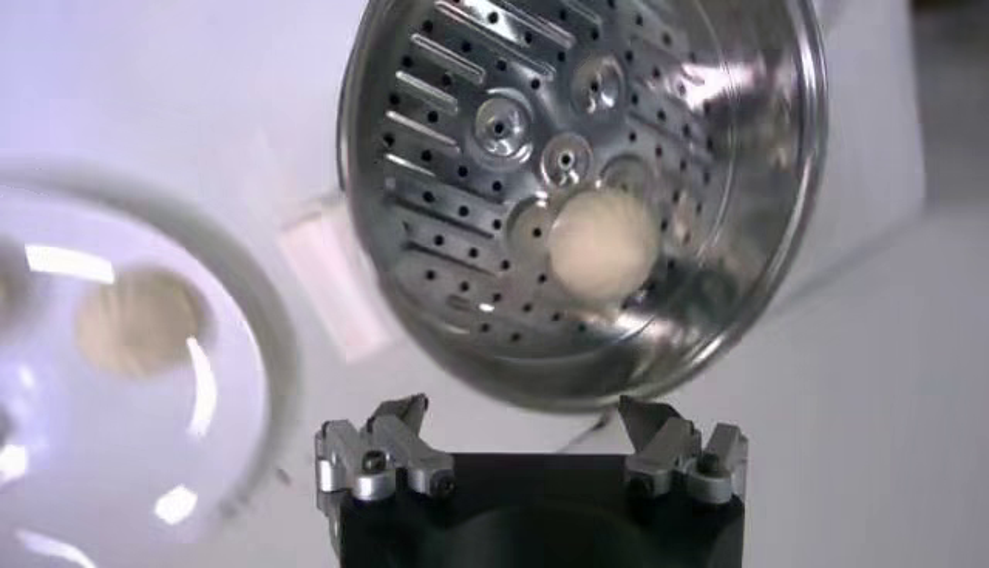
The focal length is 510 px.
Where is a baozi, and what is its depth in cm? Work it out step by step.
Position in the image: (603, 240)
Edge pixels: (553, 220), (650, 269)
Size in pixels = √((650 − 553)² + (269 − 220)²) = 109 px
True size ≈ 7.5 cm
Distance from the camera = focal length × true size / size in pixels = 510 × 7.5 / 109 = 35.1 cm
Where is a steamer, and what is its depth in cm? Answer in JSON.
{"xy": [465, 94], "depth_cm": 32.2}
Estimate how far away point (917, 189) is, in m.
0.63
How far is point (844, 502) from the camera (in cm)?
39.5
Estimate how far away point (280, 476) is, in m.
0.45
